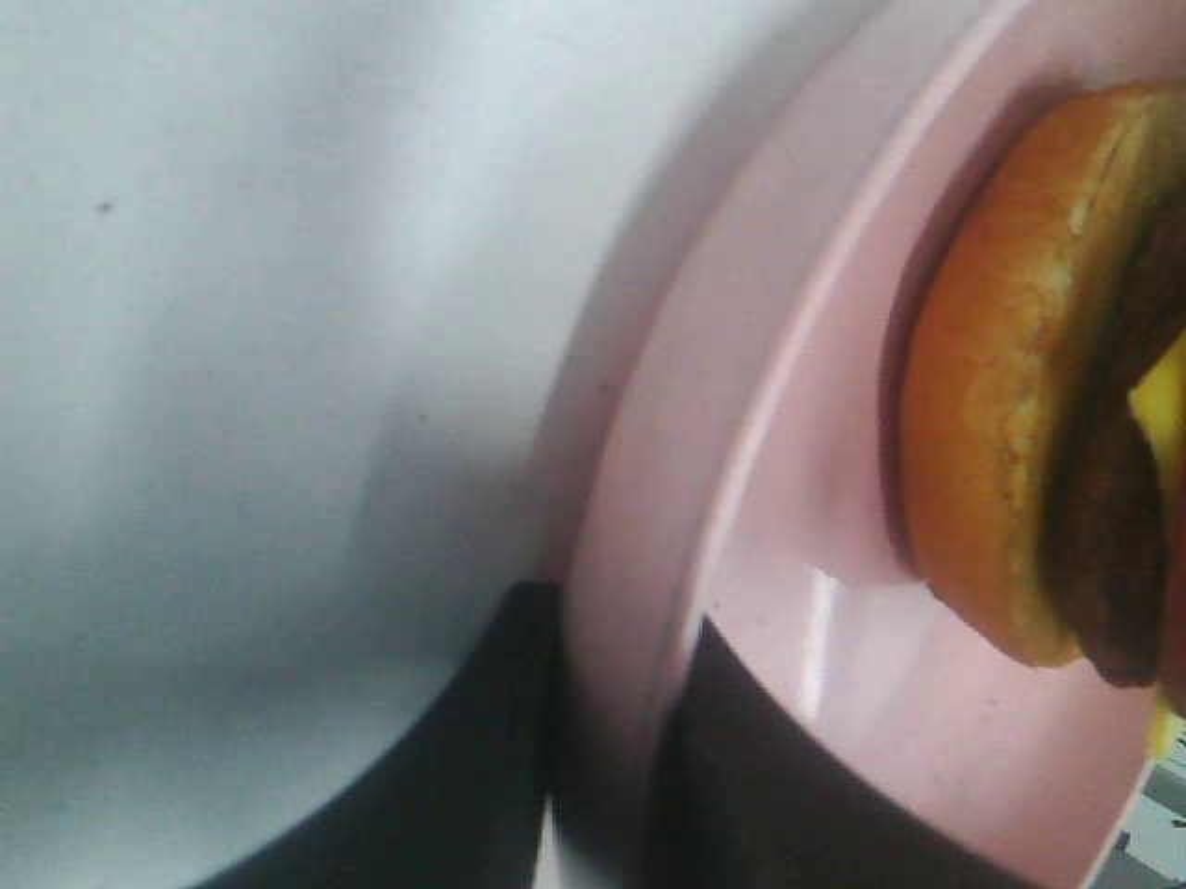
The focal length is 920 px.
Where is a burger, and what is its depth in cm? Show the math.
Pixel: (1029, 389)
Endpoints: (1041, 117), (1041, 665)
Size in the image = 665 − 117 = 548 px
Physical size ≈ 8.6 cm
Depth = focal length × physical size / size in the image = 920 × 8.6 / 548 = 14.4 cm
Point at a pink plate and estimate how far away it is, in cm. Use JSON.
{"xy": [816, 554], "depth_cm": 15.1}
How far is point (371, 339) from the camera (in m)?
0.097
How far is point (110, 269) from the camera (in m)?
0.079
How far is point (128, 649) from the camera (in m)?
0.089
